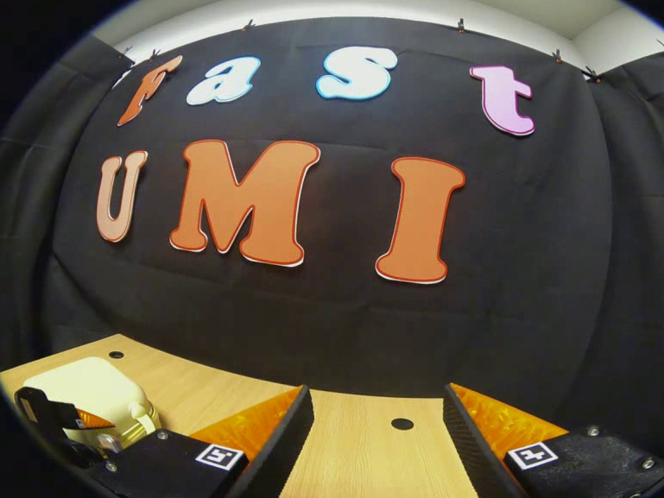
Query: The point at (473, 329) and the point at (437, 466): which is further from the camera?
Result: The point at (473, 329).
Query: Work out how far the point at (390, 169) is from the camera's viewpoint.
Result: ~55.2 centimetres.
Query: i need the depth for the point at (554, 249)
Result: ~50.8 centimetres.
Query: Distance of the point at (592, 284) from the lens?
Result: ~48.5 centimetres.
